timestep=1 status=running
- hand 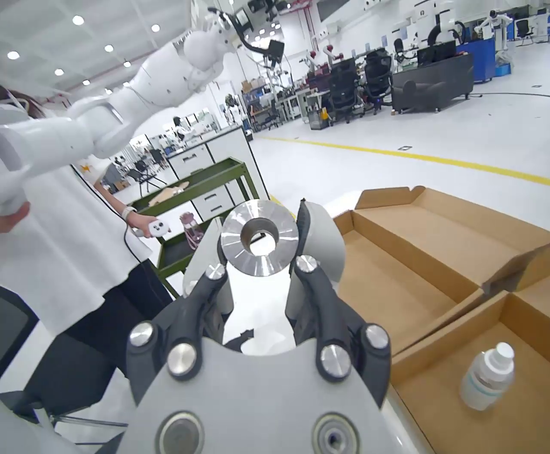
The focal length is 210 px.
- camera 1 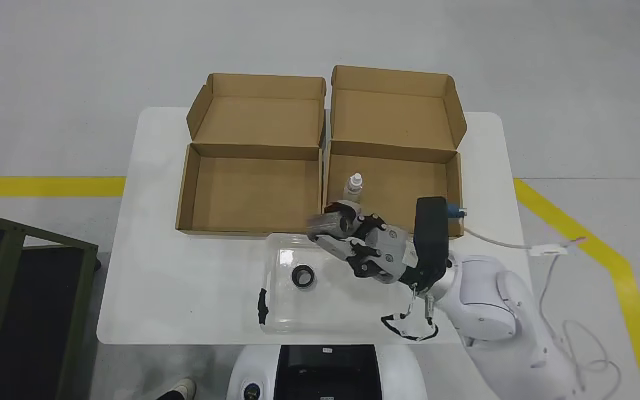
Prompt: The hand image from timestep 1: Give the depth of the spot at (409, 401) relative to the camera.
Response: 0.8 ft

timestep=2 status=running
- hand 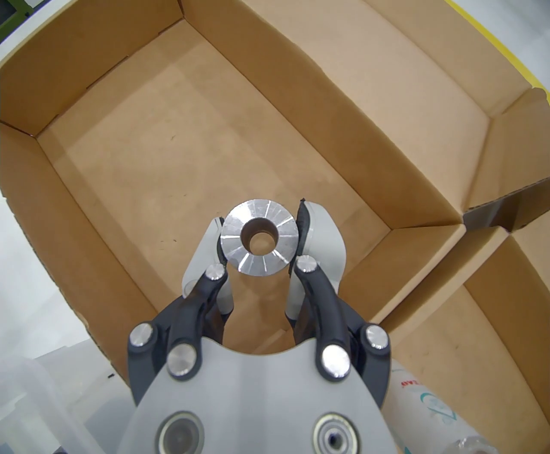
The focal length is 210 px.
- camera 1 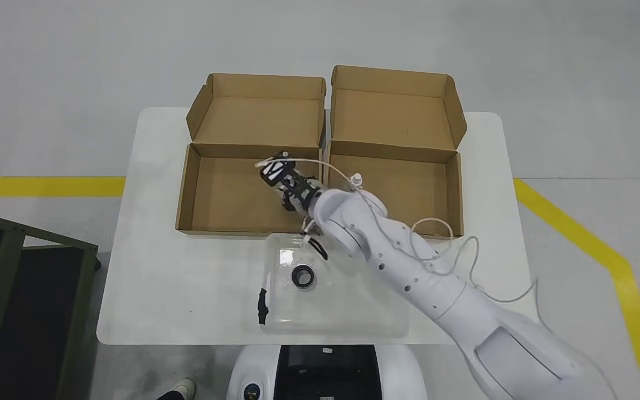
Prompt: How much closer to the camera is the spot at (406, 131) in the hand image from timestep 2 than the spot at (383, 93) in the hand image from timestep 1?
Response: 11.8 ft

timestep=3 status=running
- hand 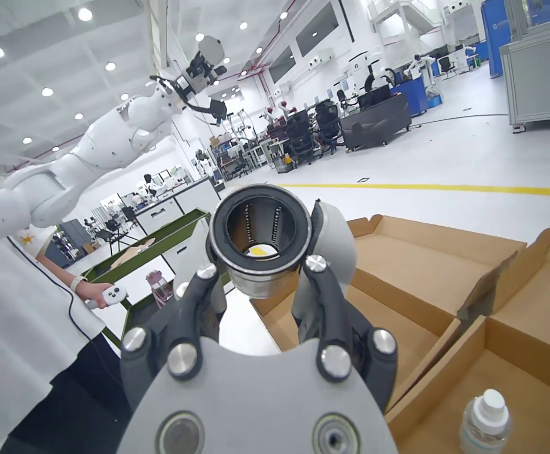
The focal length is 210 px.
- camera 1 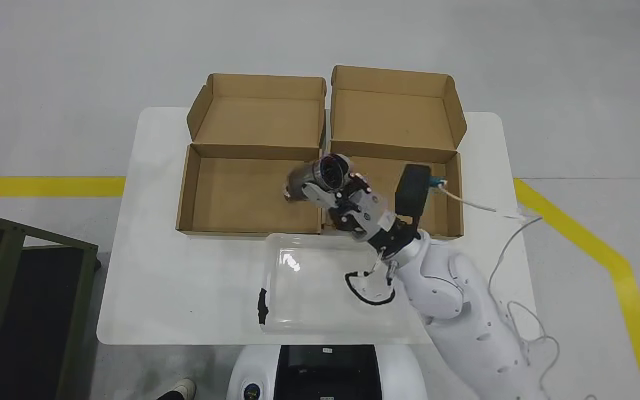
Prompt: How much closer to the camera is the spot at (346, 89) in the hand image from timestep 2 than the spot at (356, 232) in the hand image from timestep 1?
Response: 1.4 ft

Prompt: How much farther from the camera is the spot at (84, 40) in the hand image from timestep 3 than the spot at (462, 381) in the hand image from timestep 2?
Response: 10.8 ft

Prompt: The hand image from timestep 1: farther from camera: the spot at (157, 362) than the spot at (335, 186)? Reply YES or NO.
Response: NO

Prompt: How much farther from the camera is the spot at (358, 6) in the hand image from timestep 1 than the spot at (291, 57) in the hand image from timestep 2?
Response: 13.3 ft

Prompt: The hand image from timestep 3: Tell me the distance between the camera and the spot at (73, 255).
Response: 15.7 ft

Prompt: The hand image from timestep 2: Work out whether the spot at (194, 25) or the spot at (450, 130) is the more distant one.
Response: the spot at (194, 25)

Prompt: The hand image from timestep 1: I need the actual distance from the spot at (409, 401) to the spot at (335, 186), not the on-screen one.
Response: 6.6 ft

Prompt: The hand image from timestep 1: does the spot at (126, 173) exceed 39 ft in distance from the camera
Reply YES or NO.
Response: NO

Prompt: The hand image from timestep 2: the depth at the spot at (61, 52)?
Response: 0.5 ft

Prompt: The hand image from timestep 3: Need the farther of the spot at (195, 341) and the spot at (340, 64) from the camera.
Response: the spot at (340, 64)

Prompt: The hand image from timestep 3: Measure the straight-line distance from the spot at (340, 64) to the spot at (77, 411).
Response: 23.2 ft

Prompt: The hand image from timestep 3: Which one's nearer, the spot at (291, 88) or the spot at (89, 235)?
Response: the spot at (89, 235)

